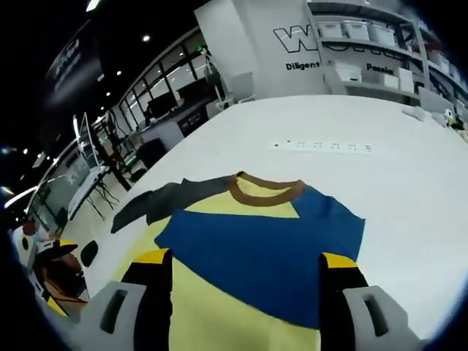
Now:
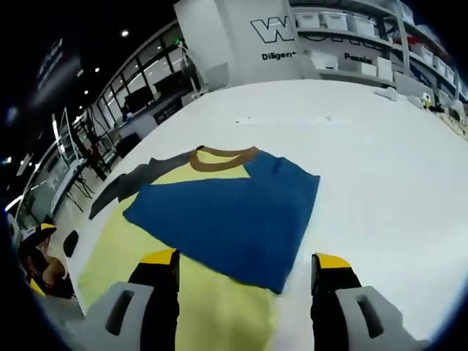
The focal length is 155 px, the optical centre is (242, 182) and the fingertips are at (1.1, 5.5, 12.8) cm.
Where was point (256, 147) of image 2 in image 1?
[302, 181]
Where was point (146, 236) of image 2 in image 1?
[183, 269]
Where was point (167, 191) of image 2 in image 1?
[205, 222]
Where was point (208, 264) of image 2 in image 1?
[253, 305]
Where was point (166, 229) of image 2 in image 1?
[203, 262]
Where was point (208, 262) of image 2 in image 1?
[252, 301]
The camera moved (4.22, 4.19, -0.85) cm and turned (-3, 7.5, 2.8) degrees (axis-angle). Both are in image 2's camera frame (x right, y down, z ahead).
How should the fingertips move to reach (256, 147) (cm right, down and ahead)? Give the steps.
Same point in image 1: (302, 181)
Lens distortion: small
Corrected for the turn = (302, 181) rotated by (3, -7.5, -2.8) degrees = (279, 171)
Shift in y = 171 - 147 = 24 px
Pixels from centre = 171 - 182 = -11 px
Depth = (focal length · move down - pixels from centre · move ahead) / shift = (155 · 4.19 - (-11) · (-0.85)) / 24 = (649.45 - 9.35) / 24 = 640.1 / 24 = 26.7 cm
Right of the camera ≈ 2.4 cm
Down from the camera ≈ -6.3 cm
Offset = (right, down, depth) - fingertips = (2.4, -6.3, 26.7) - (1.1, 5.5, 12.8) = (1.3, -11.8, 13.9) cm
Between the fingers? no
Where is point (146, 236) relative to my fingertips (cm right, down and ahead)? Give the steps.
Same point in image 1: (183, 269)
Lens distortion: too large to triangulate
Estimated depth ≈ 18.9 cm
Right of the camera ≈ -14.4 cm
Down from the camera ≈ 8.0 cm
Offset = (right, down, depth) - fingertips = (-14.4, 8.0, 18.9) - (1.1, 5.5, 12.8) = (-15.5, 2.5, 6.1) cm
Between the fingers? no
